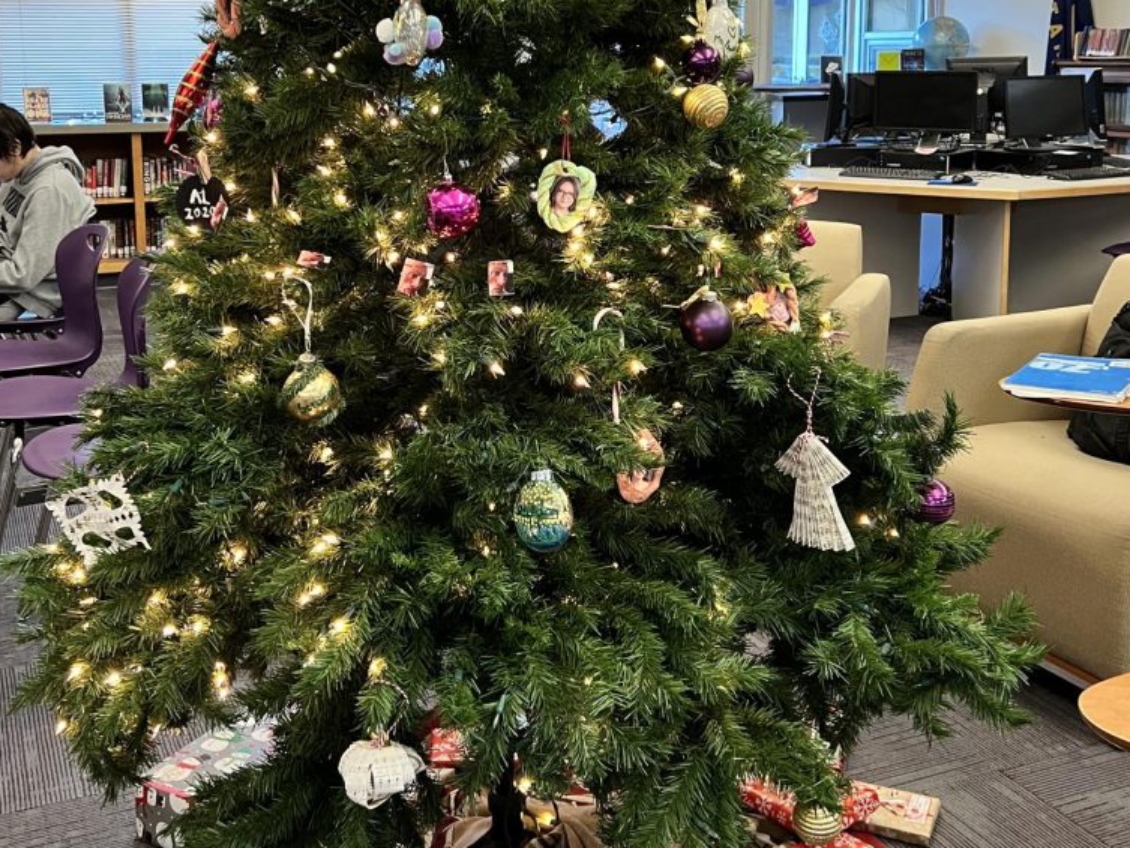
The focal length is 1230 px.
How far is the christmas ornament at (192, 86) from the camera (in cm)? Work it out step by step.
Edge pixels: (217, 39), (164, 146)
Real span ≈ 18.1 cm
Span in pixels = sqrt((217 - 164)^2 + (146 - 39)^2) = 119 px
Distance from the camera = focal length * real span / span in pixels = 1230 * 18.1 / 119 = 187.1 cm
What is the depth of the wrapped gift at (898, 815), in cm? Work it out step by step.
Edge pixels: (867, 818), (933, 835)
Real span ≈ 11.5 cm
Span in pixels = sqrt((933 - 867)^2 + (835 - 818)^2) = 68 px
Distance from the camera = focal length * real span / span in pixels = 1230 * 11.5 / 68 = 208.0 cm
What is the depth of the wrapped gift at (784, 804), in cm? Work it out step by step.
Edge pixels: (742, 801), (881, 805)
Real span ≈ 23.6 cm
Span in pixels = sqrt((881 - 742)^2 + (805 - 801)^2) = 139 px
Distance from the camera = focal length * real span / span in pixels = 1230 * 23.6 / 139 = 208.8 cm
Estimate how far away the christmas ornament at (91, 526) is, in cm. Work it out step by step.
Edge pixels: (91, 479), (125, 552)
Real span ≈ 10.0 cm
Span in pixels = sqrt((125 - 91)^2 + (552 - 479)^2) = 81 px
Distance from the camera = focal length * real span / span in pixels = 1230 * 10.0 / 81 = 151.9 cm
